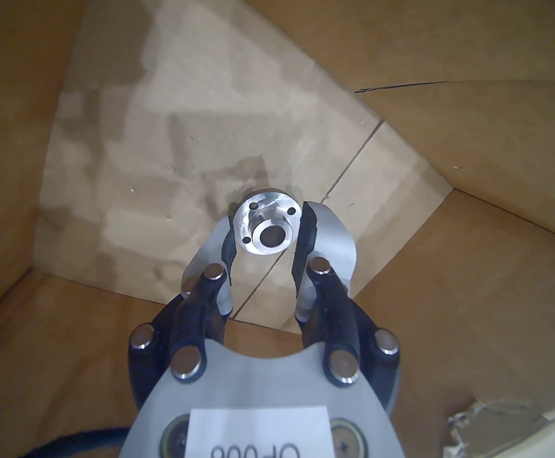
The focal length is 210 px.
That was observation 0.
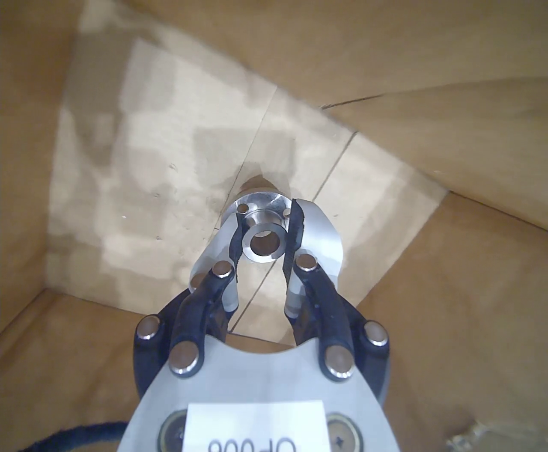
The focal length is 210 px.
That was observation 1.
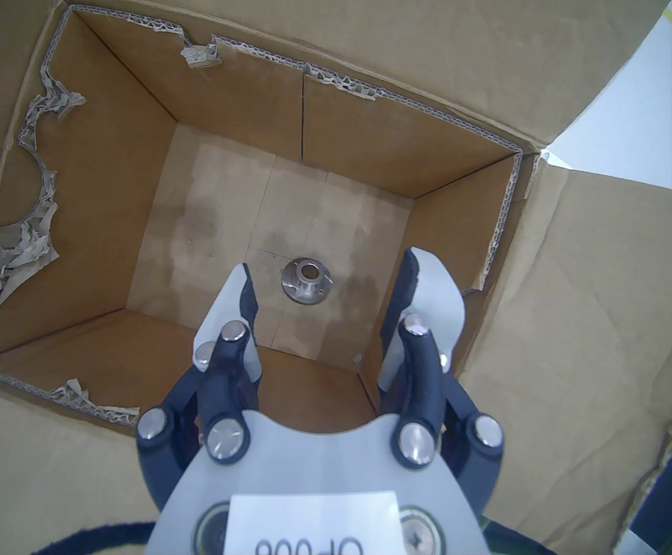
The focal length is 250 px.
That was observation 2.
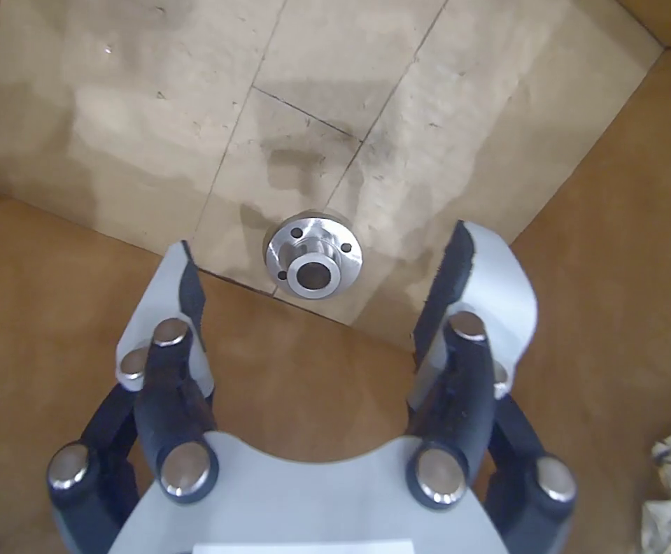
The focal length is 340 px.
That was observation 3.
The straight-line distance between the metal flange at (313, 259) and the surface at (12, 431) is 13 cm.
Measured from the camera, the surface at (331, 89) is 15 cm away.
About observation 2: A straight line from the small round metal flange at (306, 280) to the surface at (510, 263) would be 21 cm long.
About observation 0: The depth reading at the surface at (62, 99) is 10 cm.
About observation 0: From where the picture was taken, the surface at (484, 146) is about 9 cm away.
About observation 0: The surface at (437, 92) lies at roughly 8 cm from the camera.
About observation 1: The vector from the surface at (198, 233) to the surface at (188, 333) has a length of 11 cm.
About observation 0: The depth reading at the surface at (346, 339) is 6 cm.
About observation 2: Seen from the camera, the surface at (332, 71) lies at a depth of 14 cm.
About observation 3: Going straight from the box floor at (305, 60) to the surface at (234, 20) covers 3 cm.
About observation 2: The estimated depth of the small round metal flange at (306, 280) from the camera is 30 cm.
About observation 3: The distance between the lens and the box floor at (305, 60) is 14 cm.
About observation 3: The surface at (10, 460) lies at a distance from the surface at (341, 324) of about 17 cm.
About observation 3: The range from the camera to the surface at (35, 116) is 14 cm.
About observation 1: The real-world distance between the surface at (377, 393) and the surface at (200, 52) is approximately 17 cm.
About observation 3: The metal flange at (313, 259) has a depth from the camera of 18 cm.
